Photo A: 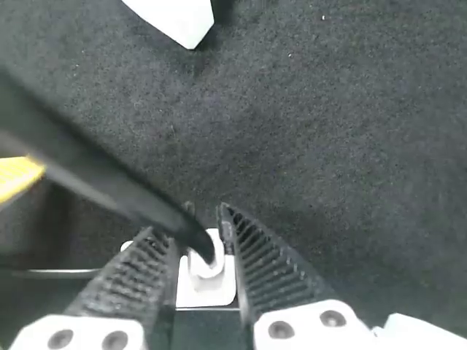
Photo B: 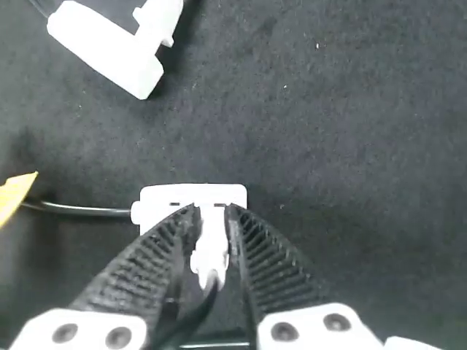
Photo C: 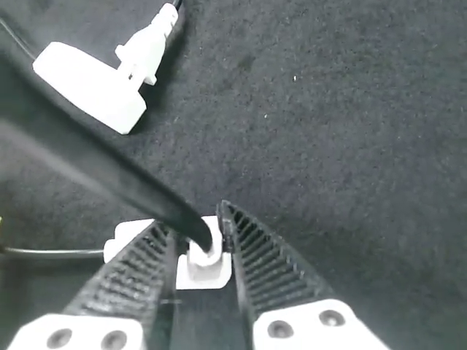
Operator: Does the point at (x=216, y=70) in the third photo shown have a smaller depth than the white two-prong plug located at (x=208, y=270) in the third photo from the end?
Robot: no
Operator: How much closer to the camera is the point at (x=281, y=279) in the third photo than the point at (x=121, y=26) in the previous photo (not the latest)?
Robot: 0.086 meters
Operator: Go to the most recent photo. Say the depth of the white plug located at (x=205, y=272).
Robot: 0.122 meters
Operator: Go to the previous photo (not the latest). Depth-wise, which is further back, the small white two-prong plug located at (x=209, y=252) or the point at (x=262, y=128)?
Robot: the point at (x=262, y=128)
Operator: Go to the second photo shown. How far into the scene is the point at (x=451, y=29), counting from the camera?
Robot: 0.157 meters
